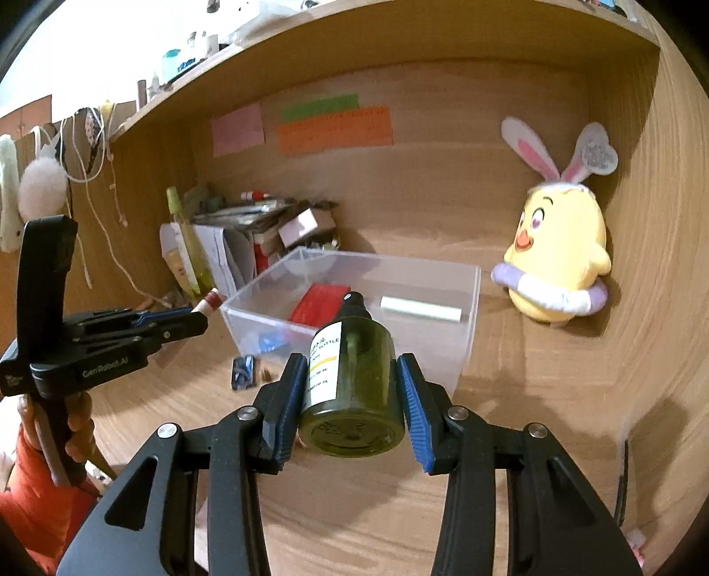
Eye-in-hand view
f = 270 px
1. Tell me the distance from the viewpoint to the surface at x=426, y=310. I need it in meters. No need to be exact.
0.34 m.
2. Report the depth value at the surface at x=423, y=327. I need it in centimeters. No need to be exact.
33 cm.
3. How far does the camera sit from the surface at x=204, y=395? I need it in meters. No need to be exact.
0.27 m.
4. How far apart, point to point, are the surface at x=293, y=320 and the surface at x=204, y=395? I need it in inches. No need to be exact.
6 in.
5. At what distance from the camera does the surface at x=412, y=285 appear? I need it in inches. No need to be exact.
14 in.
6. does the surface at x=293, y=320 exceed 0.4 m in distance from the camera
No.
